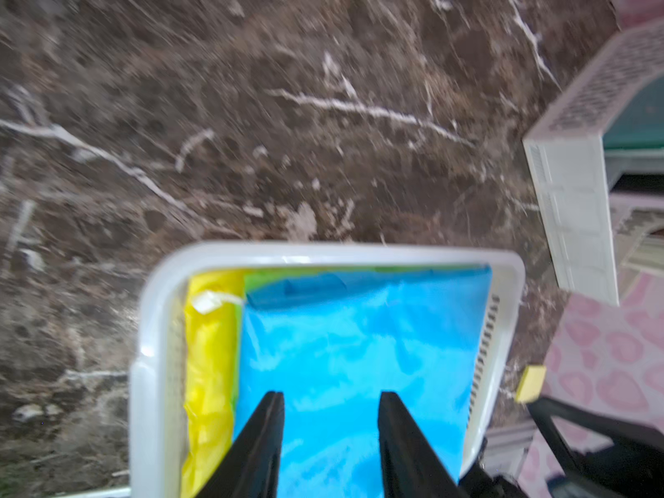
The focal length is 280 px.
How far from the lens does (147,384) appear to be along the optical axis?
0.505ft

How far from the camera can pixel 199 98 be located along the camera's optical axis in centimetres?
22.4

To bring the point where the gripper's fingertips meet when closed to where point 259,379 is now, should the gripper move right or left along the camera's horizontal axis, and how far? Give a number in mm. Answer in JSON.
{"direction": "left", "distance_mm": 49}

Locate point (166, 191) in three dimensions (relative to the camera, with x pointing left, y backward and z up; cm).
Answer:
(13.6, -22.9, 4.4)

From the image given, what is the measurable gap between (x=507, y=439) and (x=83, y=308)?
0.80 metres

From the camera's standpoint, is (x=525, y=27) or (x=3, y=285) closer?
(x=3, y=285)

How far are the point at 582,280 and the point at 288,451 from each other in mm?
560

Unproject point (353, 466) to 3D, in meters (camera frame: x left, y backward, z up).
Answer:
(-0.019, -0.242, -0.177)

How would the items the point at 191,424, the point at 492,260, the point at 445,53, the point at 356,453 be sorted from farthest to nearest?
the point at 445,53 → the point at 492,260 → the point at 356,453 → the point at 191,424

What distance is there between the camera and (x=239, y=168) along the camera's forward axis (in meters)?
0.25

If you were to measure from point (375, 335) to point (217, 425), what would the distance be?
5.43 inches

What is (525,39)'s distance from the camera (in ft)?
1.21

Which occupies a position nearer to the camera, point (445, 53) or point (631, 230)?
point (445, 53)

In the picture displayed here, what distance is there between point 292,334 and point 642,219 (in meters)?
0.60

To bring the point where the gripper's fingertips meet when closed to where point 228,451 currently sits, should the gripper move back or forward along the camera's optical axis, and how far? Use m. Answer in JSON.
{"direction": "back", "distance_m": 0.028}

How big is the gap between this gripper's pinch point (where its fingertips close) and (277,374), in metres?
0.11

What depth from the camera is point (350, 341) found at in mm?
208

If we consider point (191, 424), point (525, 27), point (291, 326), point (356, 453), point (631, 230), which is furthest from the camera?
point (631, 230)

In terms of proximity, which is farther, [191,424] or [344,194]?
[344,194]

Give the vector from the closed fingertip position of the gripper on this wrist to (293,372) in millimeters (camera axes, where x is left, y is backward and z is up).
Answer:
(27, -99, -31)

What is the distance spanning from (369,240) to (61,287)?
11.04 inches

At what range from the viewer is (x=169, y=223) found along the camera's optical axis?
0.772 ft

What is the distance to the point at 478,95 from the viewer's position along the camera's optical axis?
354mm

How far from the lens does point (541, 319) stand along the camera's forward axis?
561 millimetres

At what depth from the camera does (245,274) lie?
18.0 centimetres

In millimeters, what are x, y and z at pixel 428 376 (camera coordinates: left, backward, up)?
(-88, -254, -108)

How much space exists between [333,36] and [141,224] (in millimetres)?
231
